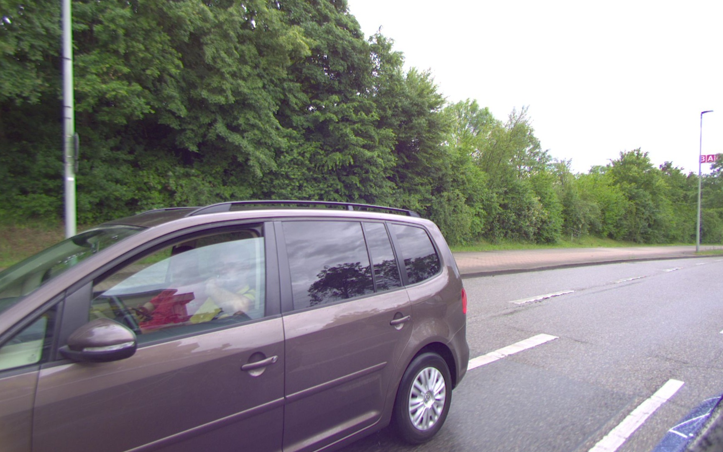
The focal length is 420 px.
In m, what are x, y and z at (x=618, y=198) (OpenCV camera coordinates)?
(23.84, -2.43, 39.27)

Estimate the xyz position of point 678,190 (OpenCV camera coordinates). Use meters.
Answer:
(38.84, -4.26, 52.18)

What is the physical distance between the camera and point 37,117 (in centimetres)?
1209

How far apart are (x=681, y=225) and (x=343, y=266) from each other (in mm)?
63072

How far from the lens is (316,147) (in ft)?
56.5

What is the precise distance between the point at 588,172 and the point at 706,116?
46.2 feet

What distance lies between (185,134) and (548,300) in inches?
480

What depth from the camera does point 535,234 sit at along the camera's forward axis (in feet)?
97.5

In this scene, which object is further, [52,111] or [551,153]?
[551,153]

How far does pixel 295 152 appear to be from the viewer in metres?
16.5

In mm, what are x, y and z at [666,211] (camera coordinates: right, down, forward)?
(34257, -1562, 47803)

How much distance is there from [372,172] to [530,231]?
14822mm

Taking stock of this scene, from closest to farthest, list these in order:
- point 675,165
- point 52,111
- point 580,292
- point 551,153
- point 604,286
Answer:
1. point 580,292
2. point 604,286
3. point 52,111
4. point 551,153
5. point 675,165

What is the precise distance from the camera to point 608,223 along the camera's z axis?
39.0 m

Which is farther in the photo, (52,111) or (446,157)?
(446,157)

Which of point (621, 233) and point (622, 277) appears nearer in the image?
point (622, 277)

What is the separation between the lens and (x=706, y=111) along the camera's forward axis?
31.6 m

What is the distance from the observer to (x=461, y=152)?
80.7ft

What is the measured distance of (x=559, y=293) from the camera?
975 cm

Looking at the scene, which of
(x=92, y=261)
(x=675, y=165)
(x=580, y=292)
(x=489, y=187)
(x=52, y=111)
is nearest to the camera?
(x=92, y=261)

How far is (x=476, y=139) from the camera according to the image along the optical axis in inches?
1083

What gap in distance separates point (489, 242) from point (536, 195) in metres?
7.02

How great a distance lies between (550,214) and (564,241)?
3.04 meters
